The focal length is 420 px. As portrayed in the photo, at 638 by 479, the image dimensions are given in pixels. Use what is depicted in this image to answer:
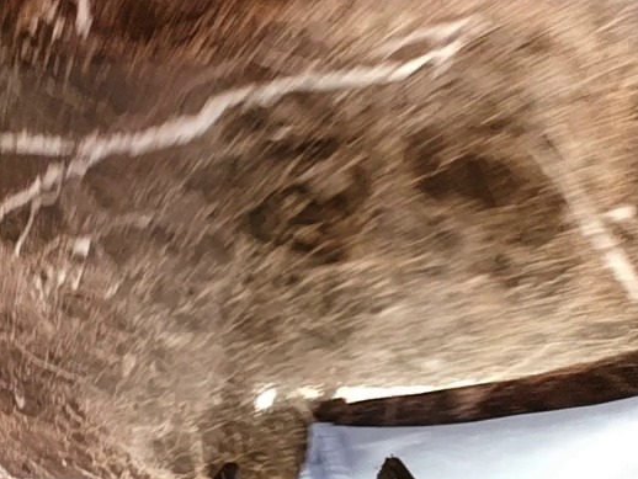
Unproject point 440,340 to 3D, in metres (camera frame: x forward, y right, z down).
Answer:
(0.155, 0.047, 0.038)

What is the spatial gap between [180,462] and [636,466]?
22.1 centimetres

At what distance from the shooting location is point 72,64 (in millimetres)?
142

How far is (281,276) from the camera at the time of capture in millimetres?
153

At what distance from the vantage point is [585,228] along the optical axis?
143 mm

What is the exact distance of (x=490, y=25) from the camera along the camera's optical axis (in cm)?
13.2

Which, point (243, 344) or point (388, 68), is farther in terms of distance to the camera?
point (243, 344)

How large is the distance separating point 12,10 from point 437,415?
0.854ft

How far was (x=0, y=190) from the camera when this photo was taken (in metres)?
0.153

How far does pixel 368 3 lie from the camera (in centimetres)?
13.3

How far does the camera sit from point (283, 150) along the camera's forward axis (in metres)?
0.145

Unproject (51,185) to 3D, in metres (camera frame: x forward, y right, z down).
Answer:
(0.152, -0.112, -0.024)

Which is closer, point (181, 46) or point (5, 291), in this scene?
point (181, 46)

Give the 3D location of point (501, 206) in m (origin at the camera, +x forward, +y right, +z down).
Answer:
(0.144, 0.067, -0.012)

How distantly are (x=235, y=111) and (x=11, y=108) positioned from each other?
0.106 m

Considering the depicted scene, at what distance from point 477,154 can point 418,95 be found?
0.029m

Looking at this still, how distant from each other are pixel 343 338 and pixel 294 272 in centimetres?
3.1

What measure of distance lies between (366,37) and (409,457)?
0.533 ft

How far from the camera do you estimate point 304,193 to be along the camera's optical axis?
147 millimetres

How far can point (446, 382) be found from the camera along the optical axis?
0.518 feet
